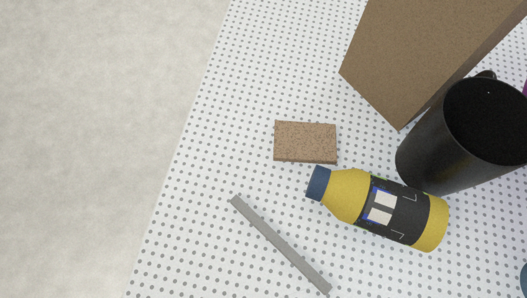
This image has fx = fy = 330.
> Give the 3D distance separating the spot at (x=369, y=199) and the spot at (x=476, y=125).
12.8cm
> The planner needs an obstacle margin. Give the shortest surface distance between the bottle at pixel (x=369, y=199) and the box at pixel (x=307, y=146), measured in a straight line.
1.5cm
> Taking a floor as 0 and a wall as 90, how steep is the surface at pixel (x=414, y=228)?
38 deg
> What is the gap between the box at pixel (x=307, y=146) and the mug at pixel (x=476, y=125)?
5.8cm
